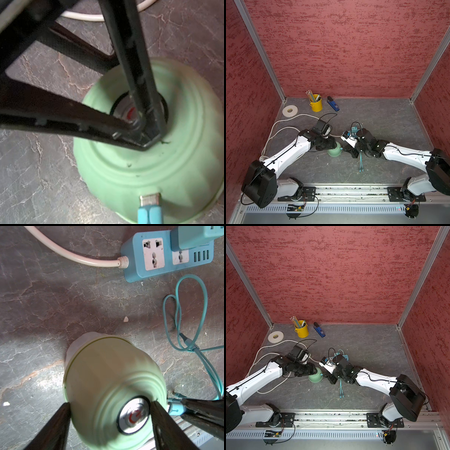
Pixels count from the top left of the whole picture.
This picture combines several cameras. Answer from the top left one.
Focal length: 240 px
the meat grinder at (187, 160) distance from lens:
10.0 cm
estimated 3D distance, the meat grinder at (187, 160) to the teal charging plug at (150, 221):
2.8 cm
the spot at pixel (26, 150) distance from the spot at pixel (45, 109):
21.5 cm
the spot at pixel (38, 177) distance from lens:
26.0 cm
the spot at pixel (72, 201) distance from the spot at pixel (38, 177):
4.8 cm
the spot at pixel (45, 109) depth value:
8.1 cm
